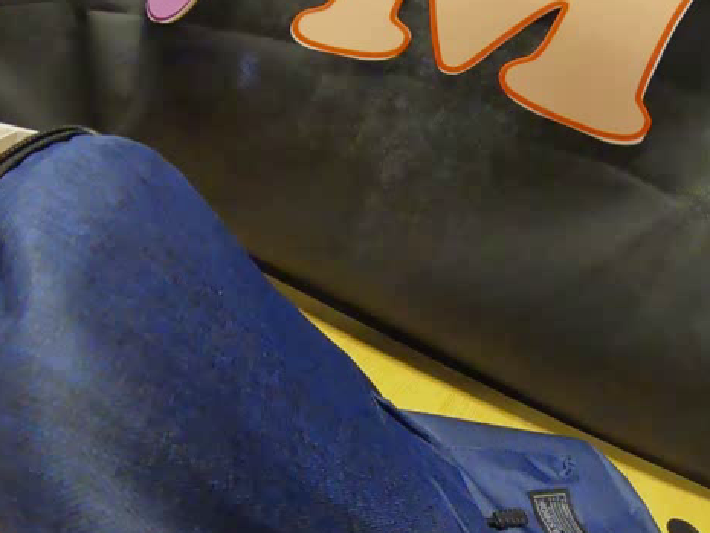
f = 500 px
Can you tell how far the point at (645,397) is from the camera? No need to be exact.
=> about 47 cm
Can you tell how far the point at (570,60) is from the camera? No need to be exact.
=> about 42 cm
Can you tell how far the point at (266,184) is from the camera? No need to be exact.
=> about 59 cm
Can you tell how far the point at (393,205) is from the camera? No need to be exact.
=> about 53 cm
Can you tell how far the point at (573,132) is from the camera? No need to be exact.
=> about 44 cm
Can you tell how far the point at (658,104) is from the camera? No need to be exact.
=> about 40 cm
